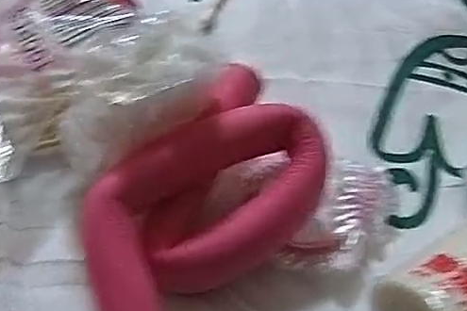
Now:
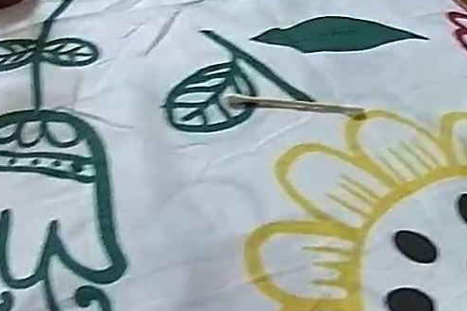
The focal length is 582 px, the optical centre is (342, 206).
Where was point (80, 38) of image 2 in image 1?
out of view
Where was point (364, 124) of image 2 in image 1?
out of view
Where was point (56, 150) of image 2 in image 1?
out of view
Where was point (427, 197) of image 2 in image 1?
out of view
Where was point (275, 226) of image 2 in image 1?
out of view
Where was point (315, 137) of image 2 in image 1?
out of view
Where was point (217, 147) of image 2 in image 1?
out of view
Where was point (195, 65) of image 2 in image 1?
out of view
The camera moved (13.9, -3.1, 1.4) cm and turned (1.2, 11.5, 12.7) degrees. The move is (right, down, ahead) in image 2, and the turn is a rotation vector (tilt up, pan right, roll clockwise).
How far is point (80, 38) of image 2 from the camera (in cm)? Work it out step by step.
Same point in image 1: out of view, so can't triangulate
Estimated depth ≈ 28.6 cm
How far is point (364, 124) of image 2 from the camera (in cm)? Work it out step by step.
Same point in image 1: out of view, so can't triangulate
Estimated depth ≈ 29.0 cm
